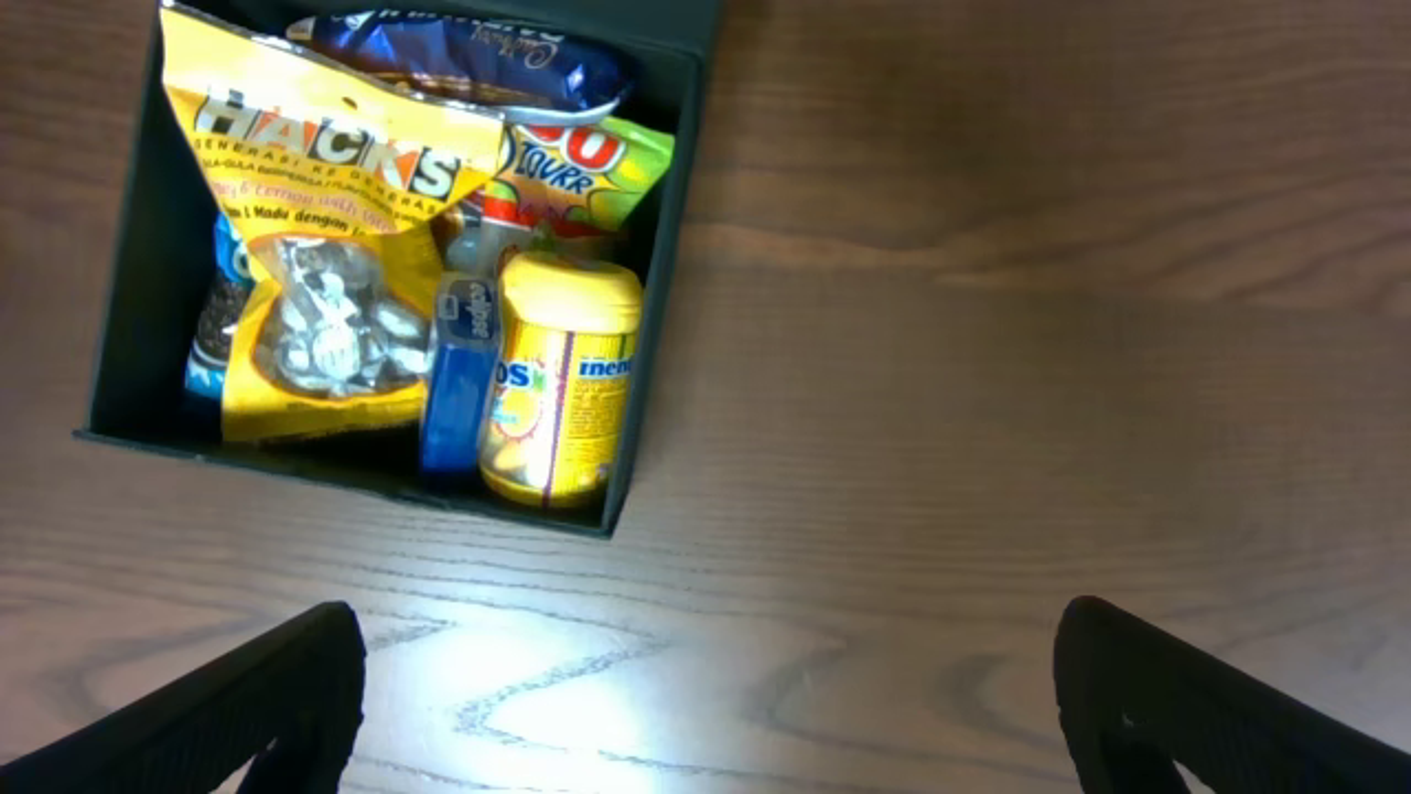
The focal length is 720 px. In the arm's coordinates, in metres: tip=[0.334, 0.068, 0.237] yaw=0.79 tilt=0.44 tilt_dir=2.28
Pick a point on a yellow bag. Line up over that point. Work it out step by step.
Yellow bag: at (340, 157)
Spot straight below the gripper: (682, 469)
Error right in the picture ~ -0.128 m
Error up in the picture ~ 0.122 m
Picture right, in the arm's axes = (cos(yaw), sin(yaw)) = (cos(0.79), sin(0.79)) = (0.704, 0.710)
Picture up, in the arm's axes = (-sin(yaw), cos(yaw)) = (-0.710, 0.704)
Move = error right * picture right + error up * picture up = -0.128 * (0.704, 0.710) + 0.122 * (-0.710, 0.704) = (-0.177, -0.005) m
Target = tip + move = (0.334, 0.068) + (-0.177, -0.005) = (0.157, 0.063) m
Length of the move = sqrt((-0.177)**2 + (-0.005)**2) = 0.177 m
Already lined up (within 0.02 m)? 0.177 >= 0.02, so no
